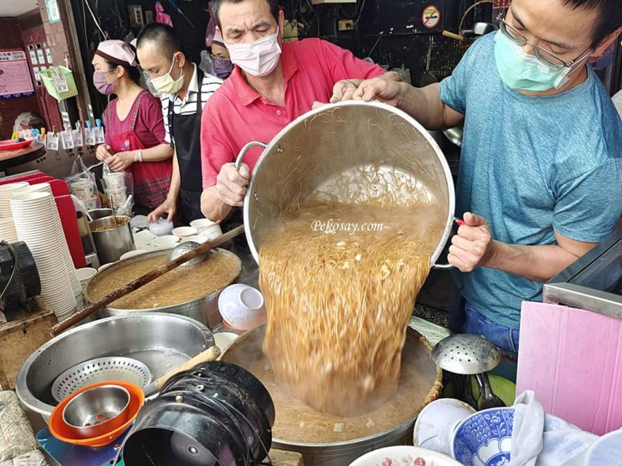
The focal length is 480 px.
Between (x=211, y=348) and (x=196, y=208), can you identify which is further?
(x=196, y=208)

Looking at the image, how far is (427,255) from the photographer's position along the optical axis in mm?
1463

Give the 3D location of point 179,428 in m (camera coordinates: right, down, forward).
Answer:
(-0.22, 0.33, 0.82)

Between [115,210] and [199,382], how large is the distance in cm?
270

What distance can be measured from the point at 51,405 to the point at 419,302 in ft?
10.9

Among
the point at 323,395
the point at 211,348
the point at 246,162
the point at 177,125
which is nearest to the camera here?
the point at 211,348

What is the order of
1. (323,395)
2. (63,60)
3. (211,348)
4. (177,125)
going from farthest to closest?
(63,60) > (177,125) > (323,395) > (211,348)

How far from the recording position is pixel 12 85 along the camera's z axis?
5.58 meters

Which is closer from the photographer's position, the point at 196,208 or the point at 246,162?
the point at 246,162

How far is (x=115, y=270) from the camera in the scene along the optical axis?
242 centimetres

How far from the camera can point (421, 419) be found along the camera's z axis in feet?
3.85

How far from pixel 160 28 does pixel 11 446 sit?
2762 millimetres

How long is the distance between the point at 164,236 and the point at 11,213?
0.97m

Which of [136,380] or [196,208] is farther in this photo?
[196,208]

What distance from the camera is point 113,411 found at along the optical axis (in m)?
1.43

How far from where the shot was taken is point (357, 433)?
4.81 ft

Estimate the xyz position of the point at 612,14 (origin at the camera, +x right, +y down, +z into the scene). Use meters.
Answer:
(0.77, -0.56, 1.21)

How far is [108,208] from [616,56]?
4.43 m

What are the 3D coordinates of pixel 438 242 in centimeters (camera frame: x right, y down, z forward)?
(40, 3, 150)

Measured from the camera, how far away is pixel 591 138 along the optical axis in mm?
1348

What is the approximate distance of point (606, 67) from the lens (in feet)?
13.9

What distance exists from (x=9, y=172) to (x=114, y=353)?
2.29m

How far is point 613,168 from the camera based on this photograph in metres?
1.32
